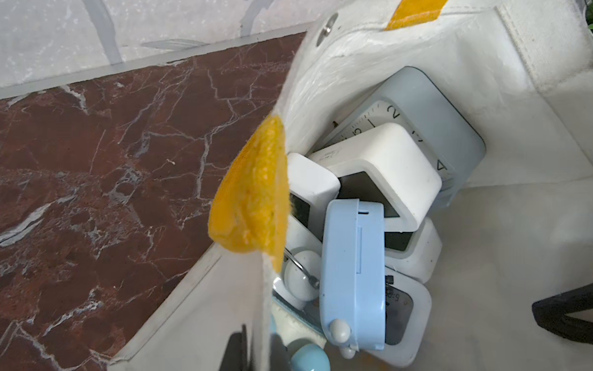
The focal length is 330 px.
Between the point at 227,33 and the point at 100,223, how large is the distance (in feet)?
1.064

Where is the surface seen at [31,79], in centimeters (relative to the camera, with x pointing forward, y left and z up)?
(40.1, 36.1, 13.5)

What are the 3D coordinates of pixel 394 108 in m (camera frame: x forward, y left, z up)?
(0.256, -0.072, 0.055)

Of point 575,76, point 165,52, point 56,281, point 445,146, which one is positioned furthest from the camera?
point 165,52

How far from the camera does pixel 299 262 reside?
9.49 inches

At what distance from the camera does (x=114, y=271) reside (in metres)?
0.322

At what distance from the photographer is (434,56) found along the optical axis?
0.254 m

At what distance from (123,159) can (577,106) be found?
0.415 metres

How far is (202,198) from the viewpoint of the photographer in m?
0.370

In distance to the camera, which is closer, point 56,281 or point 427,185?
point 427,185

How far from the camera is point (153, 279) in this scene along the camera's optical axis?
1.068 feet

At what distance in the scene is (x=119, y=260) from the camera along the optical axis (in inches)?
12.91

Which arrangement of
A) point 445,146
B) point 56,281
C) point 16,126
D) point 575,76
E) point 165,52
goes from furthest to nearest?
point 165,52, point 16,126, point 56,281, point 445,146, point 575,76

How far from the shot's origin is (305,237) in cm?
25.3

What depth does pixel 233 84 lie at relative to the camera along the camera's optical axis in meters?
0.448

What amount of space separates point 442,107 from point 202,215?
9.94 inches

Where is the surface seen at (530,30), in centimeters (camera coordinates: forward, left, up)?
(22.3, -14.6, 9.3)

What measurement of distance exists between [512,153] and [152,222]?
0.341 meters

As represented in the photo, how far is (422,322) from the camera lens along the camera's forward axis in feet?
0.931

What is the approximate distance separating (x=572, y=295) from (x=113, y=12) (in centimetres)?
52.2

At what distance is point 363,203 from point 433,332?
5.14 inches

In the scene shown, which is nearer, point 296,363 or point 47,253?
point 296,363

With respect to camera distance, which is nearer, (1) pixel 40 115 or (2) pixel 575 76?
(2) pixel 575 76
